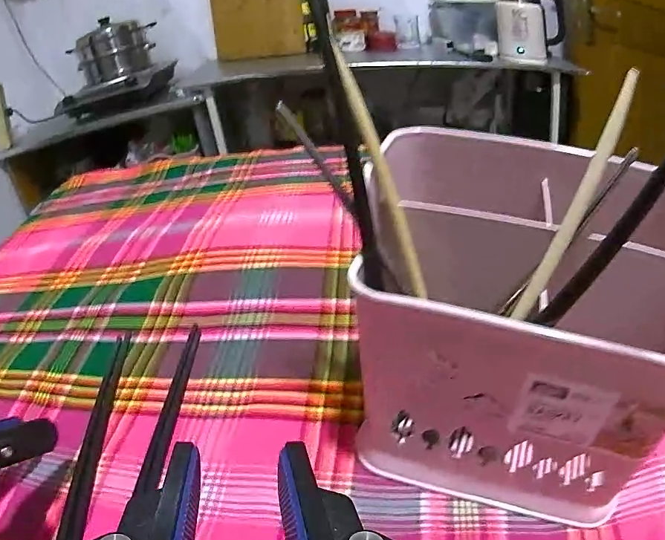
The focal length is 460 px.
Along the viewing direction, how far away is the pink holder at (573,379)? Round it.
0.14 metres
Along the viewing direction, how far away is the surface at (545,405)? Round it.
0.15 metres
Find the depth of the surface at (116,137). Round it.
1.35 metres
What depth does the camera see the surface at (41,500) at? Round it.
0.20 metres
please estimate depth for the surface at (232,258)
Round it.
0.38 metres
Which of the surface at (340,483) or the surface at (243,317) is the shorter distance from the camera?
the surface at (340,483)
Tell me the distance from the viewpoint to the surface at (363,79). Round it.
1.49 metres
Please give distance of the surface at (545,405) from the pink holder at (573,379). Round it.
0.02 metres
